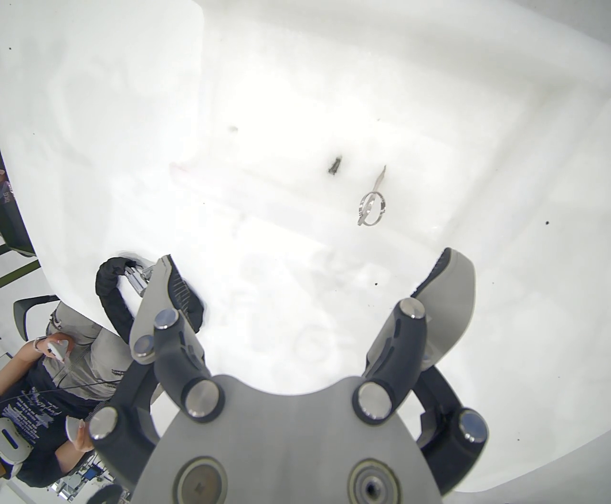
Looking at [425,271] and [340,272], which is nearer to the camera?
[425,271]

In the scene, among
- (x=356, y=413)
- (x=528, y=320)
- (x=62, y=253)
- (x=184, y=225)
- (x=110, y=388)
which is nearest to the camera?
(x=356, y=413)

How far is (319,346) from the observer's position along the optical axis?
0.313 metres

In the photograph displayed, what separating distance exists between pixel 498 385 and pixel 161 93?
493 mm

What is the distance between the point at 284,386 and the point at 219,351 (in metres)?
0.127

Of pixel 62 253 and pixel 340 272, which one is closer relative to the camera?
pixel 340 272

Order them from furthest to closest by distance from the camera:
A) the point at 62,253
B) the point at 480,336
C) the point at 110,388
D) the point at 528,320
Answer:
the point at 110,388 > the point at 62,253 > the point at 480,336 > the point at 528,320

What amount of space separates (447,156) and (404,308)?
14.1 centimetres

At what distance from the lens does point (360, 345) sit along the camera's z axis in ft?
0.946

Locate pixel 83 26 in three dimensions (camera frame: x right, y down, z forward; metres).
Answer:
(-0.220, -0.227, 0.207)

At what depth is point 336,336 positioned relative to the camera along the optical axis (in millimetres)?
294

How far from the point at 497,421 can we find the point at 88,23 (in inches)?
26.51

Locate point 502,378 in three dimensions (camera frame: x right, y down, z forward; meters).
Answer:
(0.242, 0.156, 0.244)

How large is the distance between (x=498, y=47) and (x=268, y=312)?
0.334m

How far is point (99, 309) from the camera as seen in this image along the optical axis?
18.29 inches

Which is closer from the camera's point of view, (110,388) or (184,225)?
(184,225)

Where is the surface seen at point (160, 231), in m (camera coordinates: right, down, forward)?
(-0.182, -0.017, 0.304)

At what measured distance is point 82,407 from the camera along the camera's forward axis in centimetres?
74.5

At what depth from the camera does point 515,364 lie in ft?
0.759

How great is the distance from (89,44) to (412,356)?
1.248ft

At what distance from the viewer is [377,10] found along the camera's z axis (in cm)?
14.1

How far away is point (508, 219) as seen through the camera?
0.555 ft

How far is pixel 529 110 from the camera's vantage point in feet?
0.451
